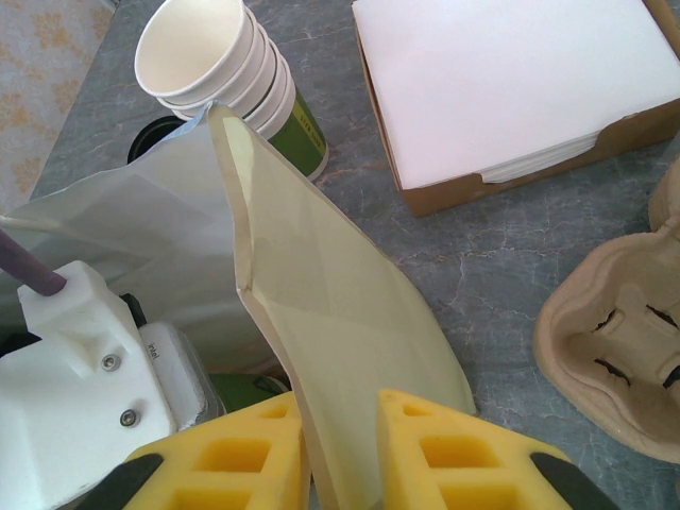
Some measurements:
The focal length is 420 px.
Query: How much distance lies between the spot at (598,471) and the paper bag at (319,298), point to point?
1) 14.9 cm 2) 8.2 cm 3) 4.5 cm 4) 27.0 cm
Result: 4) 27.0 cm
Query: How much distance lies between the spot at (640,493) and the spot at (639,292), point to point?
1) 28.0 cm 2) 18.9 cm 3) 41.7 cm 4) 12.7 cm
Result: 4) 12.7 cm
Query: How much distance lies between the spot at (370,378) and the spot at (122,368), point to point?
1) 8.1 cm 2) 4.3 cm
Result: 1) 8.1 cm
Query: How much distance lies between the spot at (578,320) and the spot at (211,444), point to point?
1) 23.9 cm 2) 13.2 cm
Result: 1) 23.9 cm
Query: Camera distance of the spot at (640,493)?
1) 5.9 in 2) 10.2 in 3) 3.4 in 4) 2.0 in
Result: 2) 10.2 in
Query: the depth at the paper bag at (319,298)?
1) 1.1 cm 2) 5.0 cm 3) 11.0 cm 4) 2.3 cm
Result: 3) 11.0 cm
